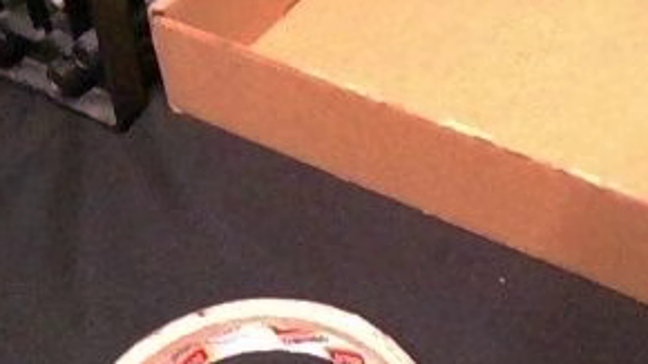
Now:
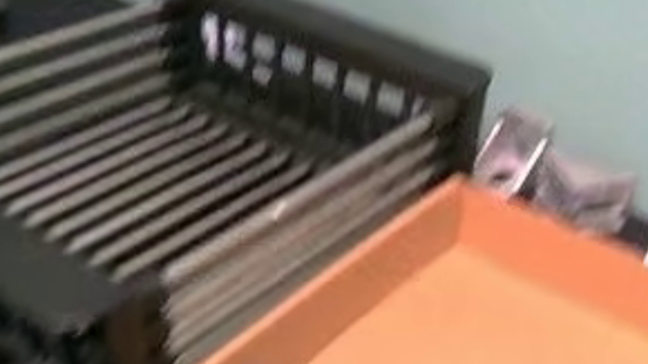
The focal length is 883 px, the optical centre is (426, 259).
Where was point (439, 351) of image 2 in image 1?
out of view
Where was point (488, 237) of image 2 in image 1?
out of view
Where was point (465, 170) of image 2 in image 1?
out of view
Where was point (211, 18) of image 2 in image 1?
out of view
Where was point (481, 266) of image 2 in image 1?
out of view
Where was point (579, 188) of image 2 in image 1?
out of view
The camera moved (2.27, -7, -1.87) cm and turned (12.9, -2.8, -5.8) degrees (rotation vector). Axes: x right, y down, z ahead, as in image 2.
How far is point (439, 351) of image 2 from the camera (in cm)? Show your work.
Match in image 1: out of view, so can't triangulate
Estimated depth: about 40.4 cm
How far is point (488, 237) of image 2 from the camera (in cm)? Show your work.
Match in image 1: out of view, so can't triangulate
Estimated depth: about 45.9 cm
